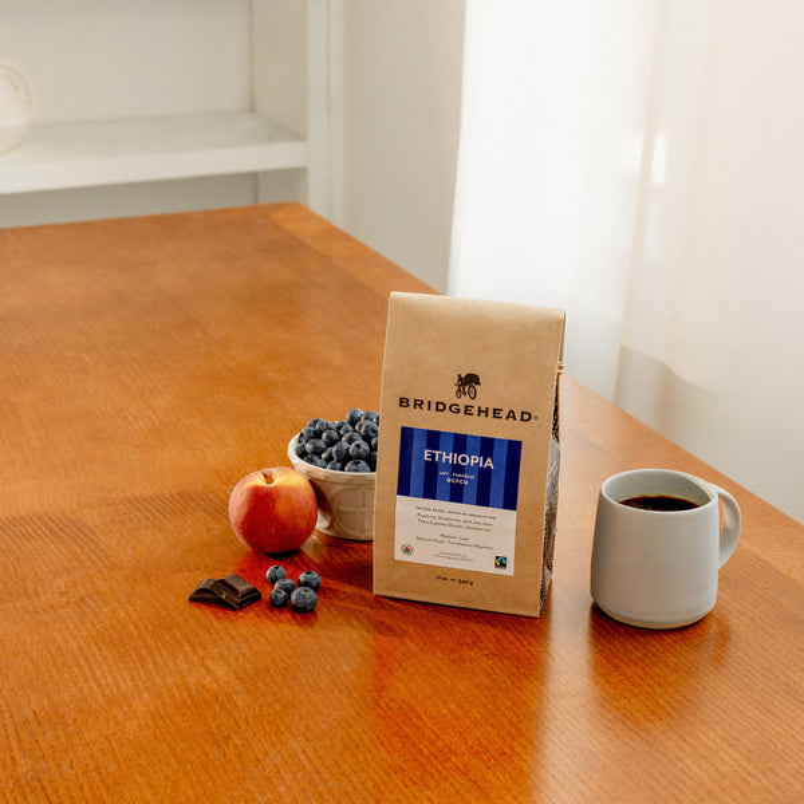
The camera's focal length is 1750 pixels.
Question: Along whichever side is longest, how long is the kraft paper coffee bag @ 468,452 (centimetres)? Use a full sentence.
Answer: Measured along its longest side, the kraft paper coffee bag @ 468,452 is about 21 centimeters.

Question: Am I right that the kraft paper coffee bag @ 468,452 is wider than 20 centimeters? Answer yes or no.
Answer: No

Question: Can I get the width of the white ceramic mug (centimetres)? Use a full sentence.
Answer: The white ceramic mug is roughly 9 centimeters across.

